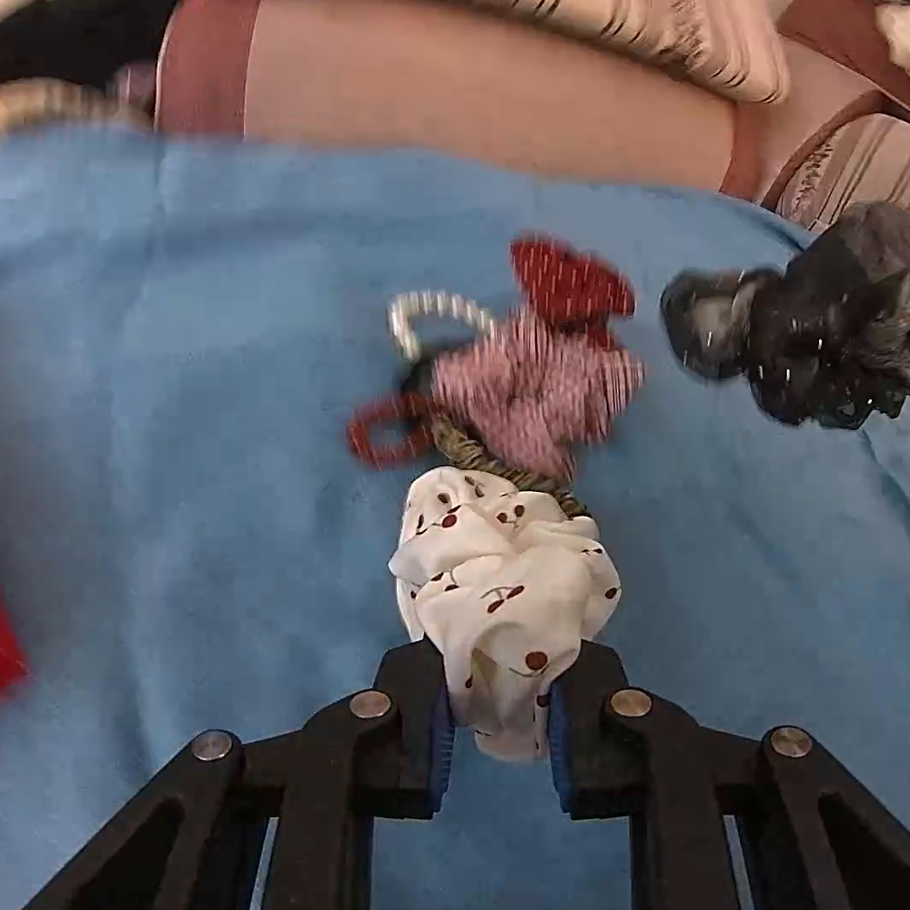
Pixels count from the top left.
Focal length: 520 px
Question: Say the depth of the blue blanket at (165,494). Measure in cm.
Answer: Depth: 16.3 centimeters.

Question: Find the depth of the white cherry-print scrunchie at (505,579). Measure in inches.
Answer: About 3.6 inches.

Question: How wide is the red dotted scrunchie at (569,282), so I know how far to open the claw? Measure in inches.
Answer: About 2.5 inches.

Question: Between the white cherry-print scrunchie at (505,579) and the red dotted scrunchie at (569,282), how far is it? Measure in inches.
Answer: 7.6 inches or so.

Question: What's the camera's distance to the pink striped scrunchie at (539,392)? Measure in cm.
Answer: Its depth is about 22.0 centimeters.

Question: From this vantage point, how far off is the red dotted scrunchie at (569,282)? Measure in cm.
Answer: About 24.5 centimeters from the camera.

